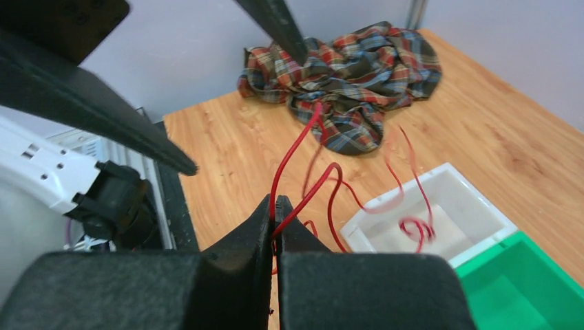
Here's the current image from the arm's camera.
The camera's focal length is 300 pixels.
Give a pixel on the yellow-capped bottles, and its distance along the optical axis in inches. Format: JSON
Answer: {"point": null, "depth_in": null}
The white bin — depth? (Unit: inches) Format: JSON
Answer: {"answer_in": 15.7}
